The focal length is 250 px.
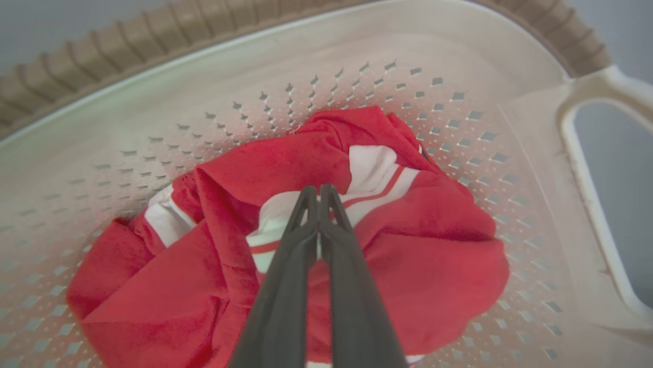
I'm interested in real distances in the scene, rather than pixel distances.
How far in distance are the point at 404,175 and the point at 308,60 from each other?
91 millimetres

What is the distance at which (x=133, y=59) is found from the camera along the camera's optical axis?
0.07 meters

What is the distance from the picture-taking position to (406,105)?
16.7 cm

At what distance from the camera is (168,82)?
0.289ft

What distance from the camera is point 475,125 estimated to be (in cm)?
14.6

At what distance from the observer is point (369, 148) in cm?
16.8

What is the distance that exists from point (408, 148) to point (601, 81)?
97 millimetres

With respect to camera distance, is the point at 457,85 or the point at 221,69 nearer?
the point at 221,69

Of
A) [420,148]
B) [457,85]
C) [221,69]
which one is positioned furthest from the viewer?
[420,148]

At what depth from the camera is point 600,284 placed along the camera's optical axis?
0.377 feet

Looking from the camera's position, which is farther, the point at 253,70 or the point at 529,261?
the point at 529,261

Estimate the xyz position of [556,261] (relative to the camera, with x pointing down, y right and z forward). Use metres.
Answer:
(0.047, 0.129, 0.134)

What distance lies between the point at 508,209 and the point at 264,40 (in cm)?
16.5

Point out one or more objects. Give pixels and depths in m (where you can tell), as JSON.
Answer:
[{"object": "basket", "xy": [153, 127], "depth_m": 0.109}, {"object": "red clothes", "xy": [418, 255]}]

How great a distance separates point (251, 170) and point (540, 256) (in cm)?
17.7

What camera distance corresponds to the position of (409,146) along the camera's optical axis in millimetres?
171

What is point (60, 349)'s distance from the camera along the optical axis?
0.13 m

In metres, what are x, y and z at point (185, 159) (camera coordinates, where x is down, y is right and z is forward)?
(-0.011, -0.084, 0.150)
